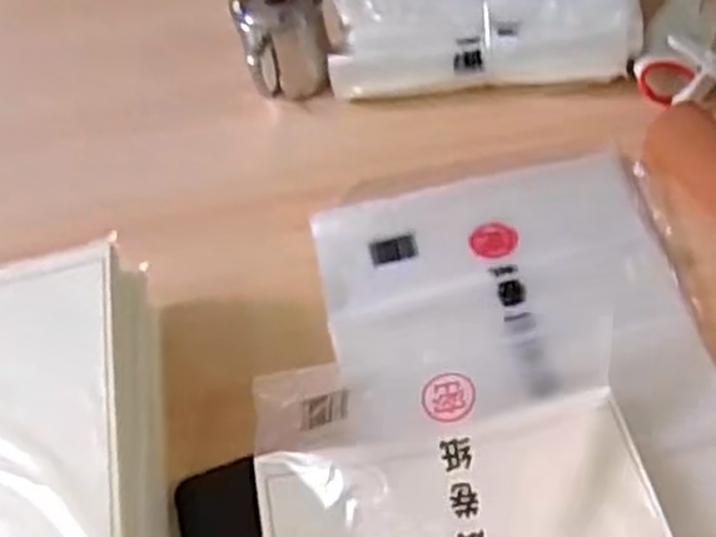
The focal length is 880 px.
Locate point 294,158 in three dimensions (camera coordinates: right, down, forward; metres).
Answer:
(-0.058, -0.106, 0.880)

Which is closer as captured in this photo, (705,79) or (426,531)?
(426,531)

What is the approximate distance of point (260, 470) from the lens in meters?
0.612

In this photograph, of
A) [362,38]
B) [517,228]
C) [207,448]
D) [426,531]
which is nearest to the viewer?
[426,531]

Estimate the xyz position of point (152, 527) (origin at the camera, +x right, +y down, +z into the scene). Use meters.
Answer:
(-0.131, 0.169, 0.599)

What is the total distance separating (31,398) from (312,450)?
0.608 ft

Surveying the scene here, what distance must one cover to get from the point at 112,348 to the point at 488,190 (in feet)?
1.166

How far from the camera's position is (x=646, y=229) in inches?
28.80

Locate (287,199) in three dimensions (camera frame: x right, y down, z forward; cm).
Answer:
(-6.3, -6.3, 84.2)

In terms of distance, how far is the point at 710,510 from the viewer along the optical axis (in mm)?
567

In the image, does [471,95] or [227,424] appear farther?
[471,95]

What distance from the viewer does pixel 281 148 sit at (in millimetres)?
892

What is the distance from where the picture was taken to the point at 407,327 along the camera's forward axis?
2.305 ft

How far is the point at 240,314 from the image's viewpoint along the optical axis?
76.7 cm

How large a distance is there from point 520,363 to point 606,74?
1.113 feet

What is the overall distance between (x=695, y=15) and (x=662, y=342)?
41.1 cm

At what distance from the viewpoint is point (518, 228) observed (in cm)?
76.8

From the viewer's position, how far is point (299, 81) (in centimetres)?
92.6

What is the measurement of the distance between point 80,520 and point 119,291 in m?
0.190

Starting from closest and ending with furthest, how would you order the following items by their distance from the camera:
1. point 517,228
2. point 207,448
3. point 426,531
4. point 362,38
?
point 426,531, point 207,448, point 517,228, point 362,38

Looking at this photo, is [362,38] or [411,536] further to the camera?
[362,38]

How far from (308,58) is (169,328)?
324 mm

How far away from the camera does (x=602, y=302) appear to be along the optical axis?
2.244 feet
